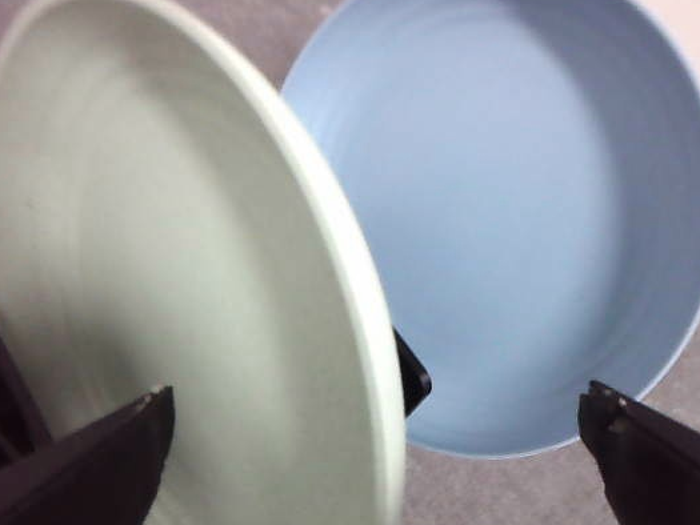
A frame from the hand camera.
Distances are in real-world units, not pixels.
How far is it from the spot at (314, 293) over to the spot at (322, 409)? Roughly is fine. Roughly 3 centimeters
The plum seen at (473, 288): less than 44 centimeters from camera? Not in this picture
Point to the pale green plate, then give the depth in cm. (146, 281), 20 centimeters
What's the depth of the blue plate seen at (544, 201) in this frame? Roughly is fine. Roughly 24 centimeters
